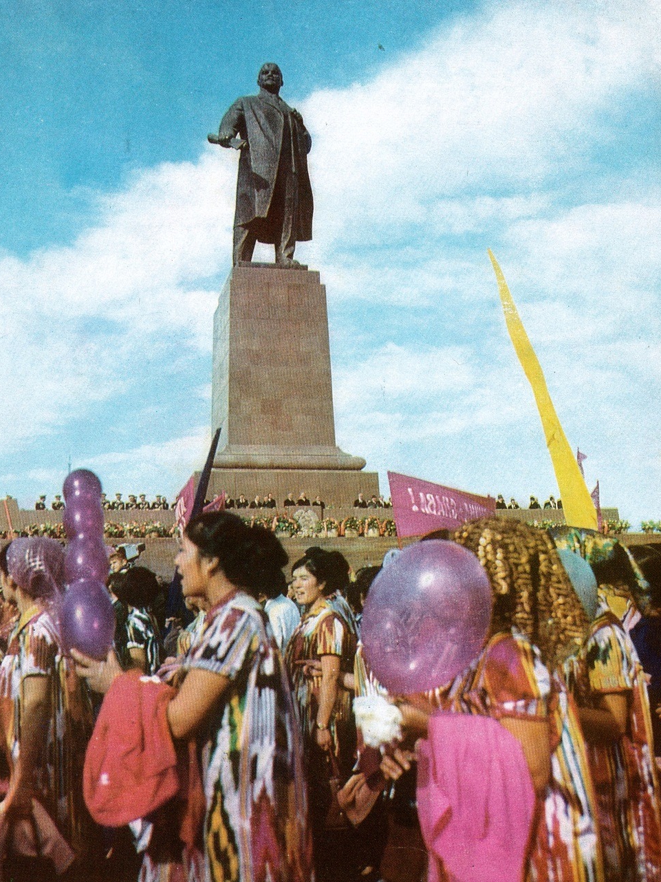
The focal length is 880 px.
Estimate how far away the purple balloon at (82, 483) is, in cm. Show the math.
Endpoints: (63, 485), (101, 485)
Real size ≈ 15.0 cm
Size in pixels = 101 − 63 = 38 px
Distance from the camera = focal length × real size ÷ size in pixels = 880 × 15.0 ÷ 38 = 347.4 cm
